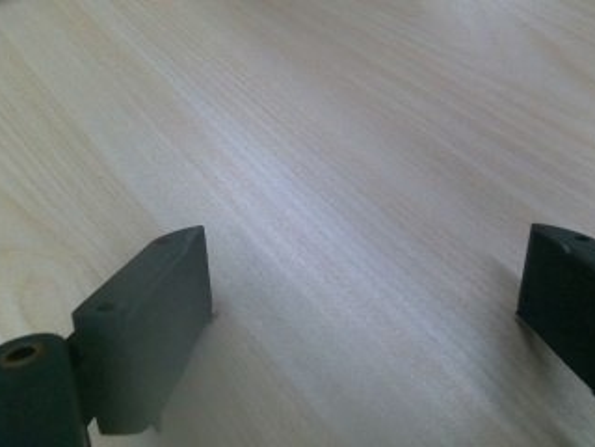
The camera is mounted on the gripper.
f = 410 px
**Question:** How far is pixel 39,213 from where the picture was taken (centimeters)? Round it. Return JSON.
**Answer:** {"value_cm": 12}

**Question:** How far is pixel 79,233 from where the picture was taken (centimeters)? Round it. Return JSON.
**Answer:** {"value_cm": 12}

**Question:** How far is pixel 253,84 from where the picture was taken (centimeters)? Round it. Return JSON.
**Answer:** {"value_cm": 14}

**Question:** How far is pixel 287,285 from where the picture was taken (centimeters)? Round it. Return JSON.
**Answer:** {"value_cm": 11}

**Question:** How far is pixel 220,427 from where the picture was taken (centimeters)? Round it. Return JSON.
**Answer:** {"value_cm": 9}

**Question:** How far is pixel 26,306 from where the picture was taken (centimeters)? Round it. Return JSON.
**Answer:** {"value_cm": 11}

